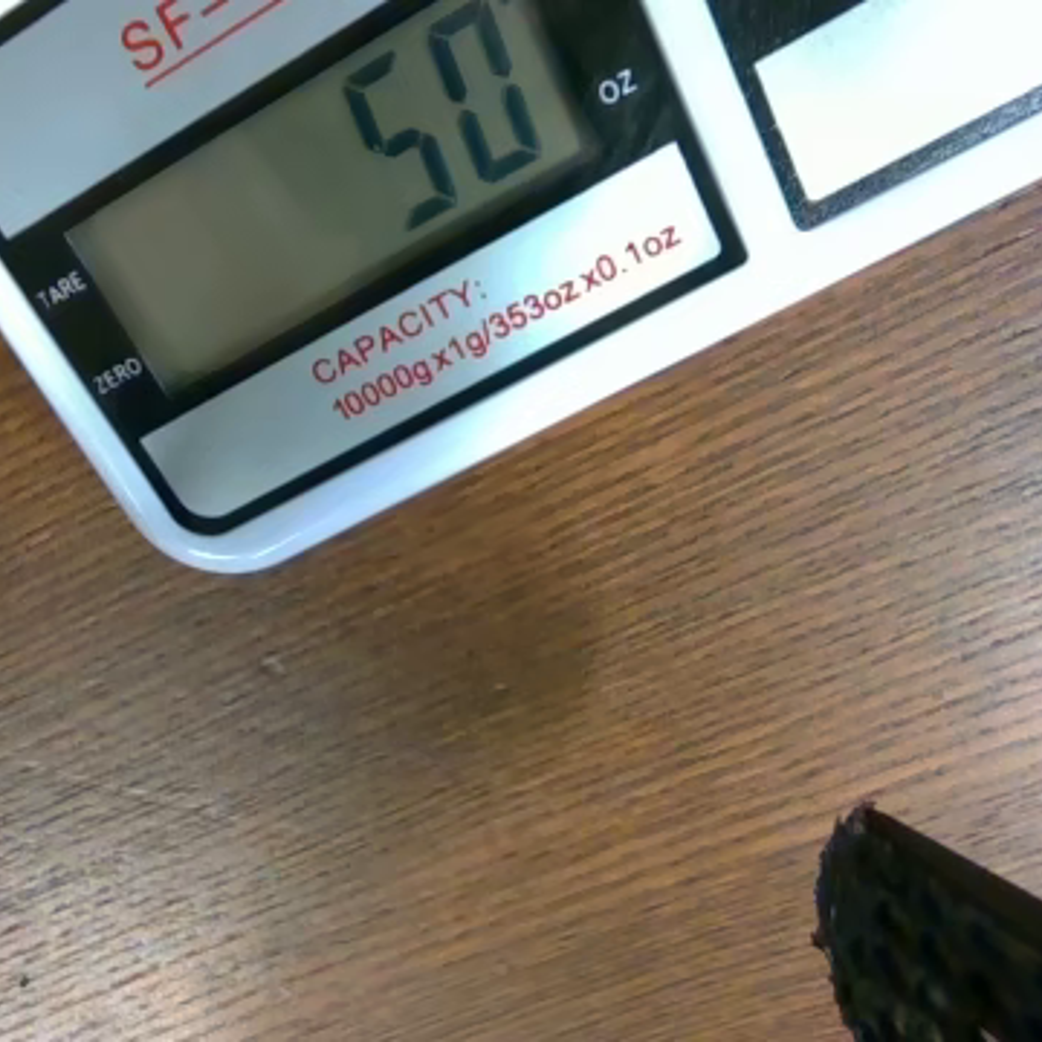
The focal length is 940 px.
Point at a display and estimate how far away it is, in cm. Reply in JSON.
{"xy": [418, 134], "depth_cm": 9.3}
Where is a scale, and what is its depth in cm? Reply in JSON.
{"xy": [342, 230], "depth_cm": 9.6}
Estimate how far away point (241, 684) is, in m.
0.130
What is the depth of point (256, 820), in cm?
13.5
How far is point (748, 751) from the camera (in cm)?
12.5
